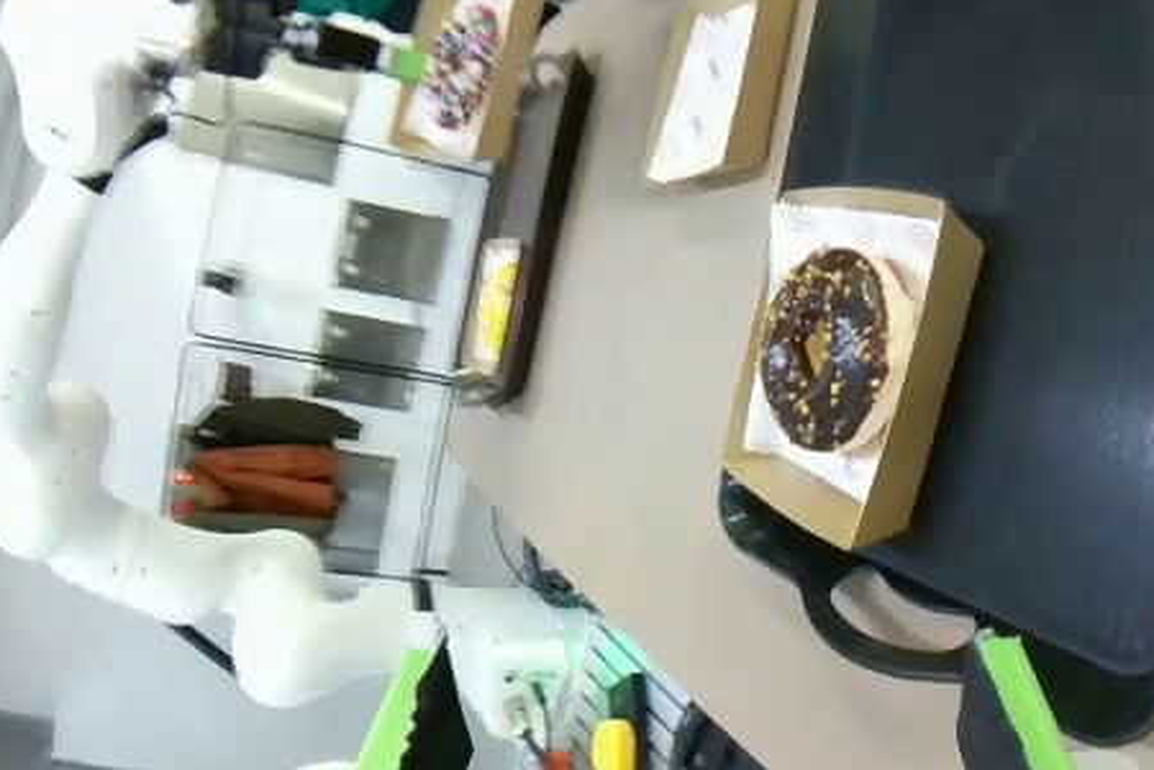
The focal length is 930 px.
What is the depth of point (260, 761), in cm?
434.0
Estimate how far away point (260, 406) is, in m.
4.053
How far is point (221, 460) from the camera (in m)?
3.950
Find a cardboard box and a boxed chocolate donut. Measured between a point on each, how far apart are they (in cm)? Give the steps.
Cardboard box: pixel (850, 522), depth ~ 37.4 cm
Boxed chocolate donut: pixel (873, 268), depth ~ 39.2 cm
Gap across the image ~ 10.8 cm
Depth gap = 39.2 - 37.4 = 1.8 cm
Distance = sqrt(gap across the image**2 + depth gap**2) = sqrt(10.8**2 + 1.8**2) = 10.9 cm
